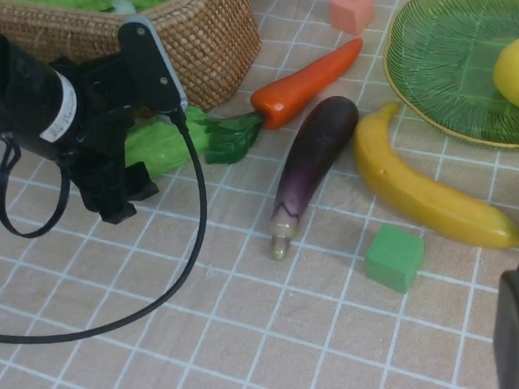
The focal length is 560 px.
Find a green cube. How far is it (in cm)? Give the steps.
Location: (395, 254)
Edges: (381, 284), (407, 232)
Apparent size = √((407 − 381)² + (284 − 232)²) = 58 px
Physical size ≈ 4.6 cm
Depth = focal length × physical size ÷ apparent size = 560 × 4.6 ÷ 58 = 44.4 cm
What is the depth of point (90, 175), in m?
0.419
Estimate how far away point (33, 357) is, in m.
0.453
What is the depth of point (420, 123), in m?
0.548
